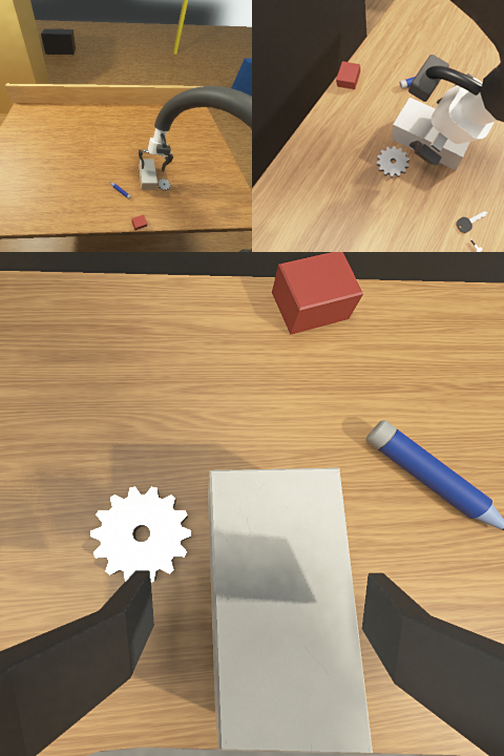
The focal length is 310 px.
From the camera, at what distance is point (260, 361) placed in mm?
207

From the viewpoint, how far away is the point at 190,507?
18.1 cm

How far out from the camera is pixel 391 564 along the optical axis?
0.635 ft

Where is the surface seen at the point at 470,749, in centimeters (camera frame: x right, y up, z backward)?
(11.9, -13.4, -18.0)

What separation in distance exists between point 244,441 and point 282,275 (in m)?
0.107

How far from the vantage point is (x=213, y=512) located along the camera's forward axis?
0.131 m

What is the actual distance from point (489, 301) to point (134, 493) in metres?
0.293

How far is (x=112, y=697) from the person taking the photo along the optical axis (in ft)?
0.514

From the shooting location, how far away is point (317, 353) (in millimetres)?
215

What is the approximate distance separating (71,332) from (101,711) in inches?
8.62

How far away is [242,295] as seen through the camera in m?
0.215

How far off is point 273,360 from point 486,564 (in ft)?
0.609

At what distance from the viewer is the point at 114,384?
18.9 centimetres

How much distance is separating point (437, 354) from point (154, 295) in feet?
0.652

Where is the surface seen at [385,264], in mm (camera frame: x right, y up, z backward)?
(250, 450, -607)

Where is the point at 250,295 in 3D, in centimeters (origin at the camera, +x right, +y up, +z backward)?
(-0.2, 14.3, -21.6)

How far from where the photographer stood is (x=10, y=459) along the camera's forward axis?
0.171 m
